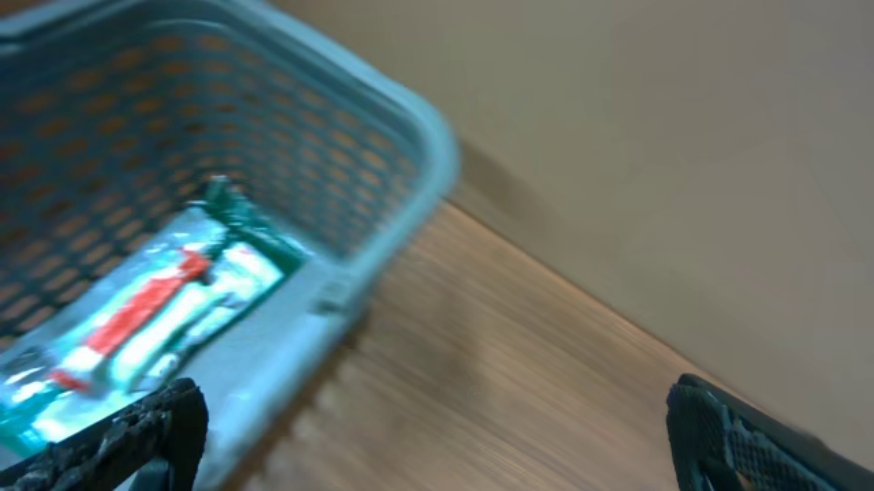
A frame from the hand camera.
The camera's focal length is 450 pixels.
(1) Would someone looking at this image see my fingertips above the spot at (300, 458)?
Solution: yes
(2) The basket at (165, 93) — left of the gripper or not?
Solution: yes
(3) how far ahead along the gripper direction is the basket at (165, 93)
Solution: approximately 342 millimetres
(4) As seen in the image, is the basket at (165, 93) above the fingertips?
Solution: yes
